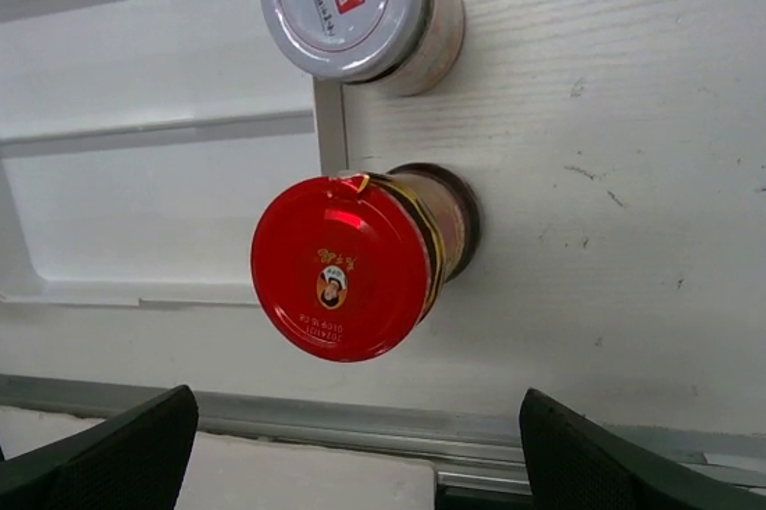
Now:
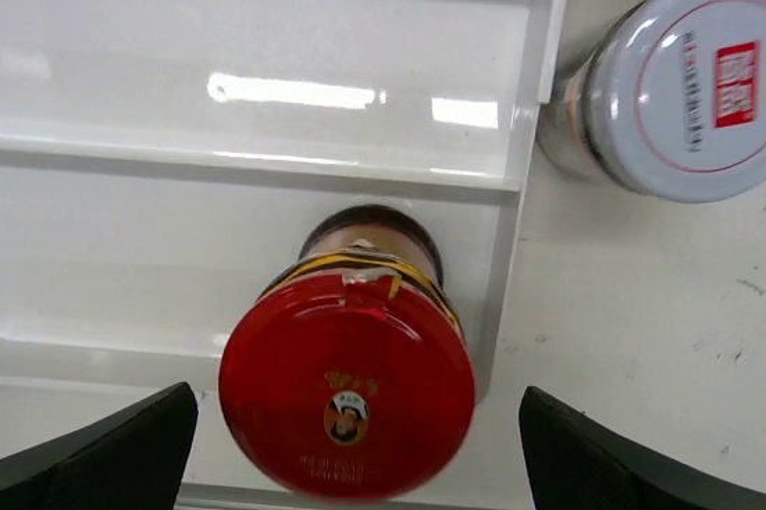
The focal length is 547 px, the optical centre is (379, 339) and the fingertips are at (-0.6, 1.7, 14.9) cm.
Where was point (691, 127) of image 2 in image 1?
[324, 17]
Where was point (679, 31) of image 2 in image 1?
out of view
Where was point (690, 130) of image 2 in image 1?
[324, 20]
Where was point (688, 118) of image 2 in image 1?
[320, 11]
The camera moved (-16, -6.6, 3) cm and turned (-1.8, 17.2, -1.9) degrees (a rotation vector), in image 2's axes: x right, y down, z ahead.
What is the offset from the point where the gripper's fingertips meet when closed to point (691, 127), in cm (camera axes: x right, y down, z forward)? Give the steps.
Same point in image 1: (324, 17)
Lens distortion: small
Without the rotation = (324, 17) rotated by (1.8, -17.2, 1.9) degrees = (157, -38)
Shift in x = 157 - 691 = -534 px
Pixels from centre = 157 - 379 = -222 px
Depth = (focal length * move right - pixels from centre * move ahead) / shift = (547 * (-16) - (-222) * 3) / (-534) = (-8752 - (-666)) / (-534) = -8086 / (-534) = 15.1 cm
Right of the camera = (x - centre x) * depth / focal length = (691 - 379) * 15.1 / 547 = 8.6 cm
Down from the camera = (y - centre y) * depth / focal length = (127 - 339) * 15.1 / 547 = -5.9 cm
Offset = (right, down, depth) - fingertips = (8.6, -5.9, 15.1) - (-0.6, 1.7, 14.9) = (9.2, -7.6, 0.2) cm
Is that point where the fingertips would close? no
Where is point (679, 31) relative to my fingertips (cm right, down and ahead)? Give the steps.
Same point in image 1: out of view, so can't triangulate
Estimated depth ~ 14.2 cm
Right of the camera ~ 7.9 cm
Down from the camera ~ -8.1 cm
Offset = (right, down, depth) - fingertips = (7.9, -8.1, 14.2) - (-0.6, 1.7, 14.9) = (8.5, -9.8, -0.7) cm
Is that point where the fingertips would close? no
